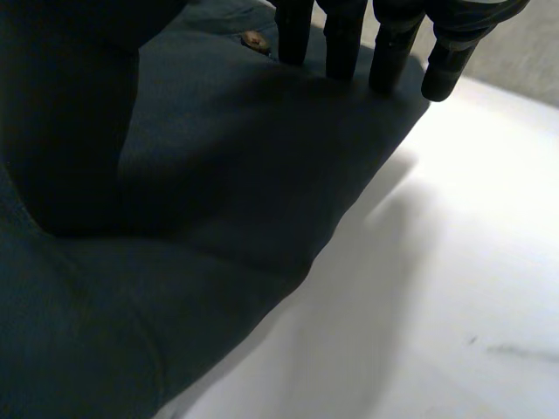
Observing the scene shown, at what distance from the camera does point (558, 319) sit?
0.163 meters

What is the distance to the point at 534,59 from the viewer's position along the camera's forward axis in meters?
0.493

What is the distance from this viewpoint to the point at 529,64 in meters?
0.498

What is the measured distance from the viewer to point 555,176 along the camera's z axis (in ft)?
0.907

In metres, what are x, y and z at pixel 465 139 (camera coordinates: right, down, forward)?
(0.170, -0.061, 0.307)

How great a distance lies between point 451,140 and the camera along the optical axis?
0.972 ft

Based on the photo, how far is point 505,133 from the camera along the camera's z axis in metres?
0.343

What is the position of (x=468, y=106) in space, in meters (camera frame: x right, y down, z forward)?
(0.226, -0.118, 0.401)

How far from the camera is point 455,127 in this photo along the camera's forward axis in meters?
0.328

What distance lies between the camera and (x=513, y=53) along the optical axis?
0.507 meters

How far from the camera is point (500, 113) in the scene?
40.3 cm
